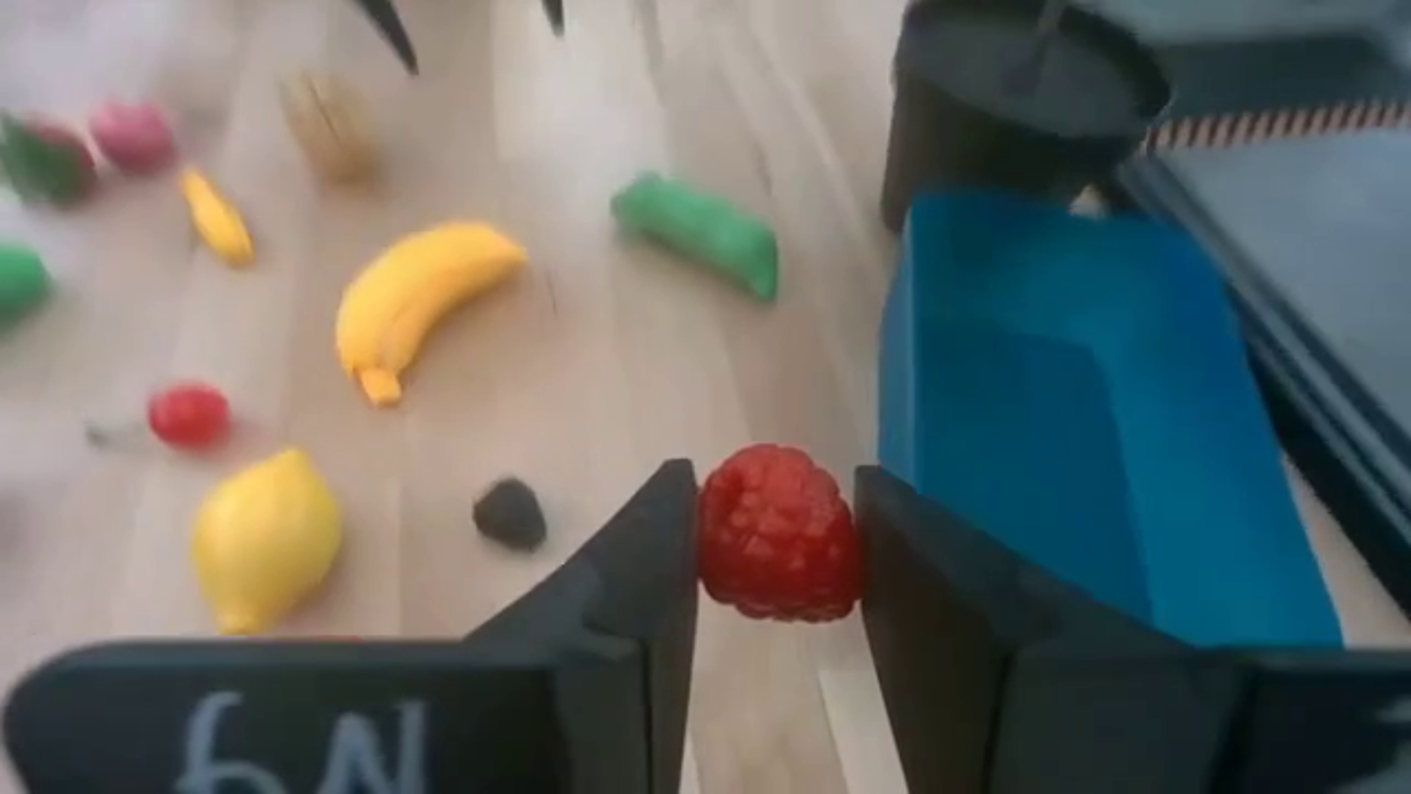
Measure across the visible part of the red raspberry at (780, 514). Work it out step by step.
Real size ~ 2.4 cm
Opposite edges: (780, 446), (780, 618)
Apparent size = 618 - 446 = 172 px
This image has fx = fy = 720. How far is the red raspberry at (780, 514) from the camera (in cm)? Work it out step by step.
Depth = focal length * real size / apparent size = 720 * 2.4 / 172 = 10.0 cm
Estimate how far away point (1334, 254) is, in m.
1.77
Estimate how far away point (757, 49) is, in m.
0.48
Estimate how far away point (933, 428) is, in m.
0.32
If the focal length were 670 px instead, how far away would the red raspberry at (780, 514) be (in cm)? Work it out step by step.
Depth = focal length * real size / apparent size = 670 * 2.4 / 172 = 9.3 cm
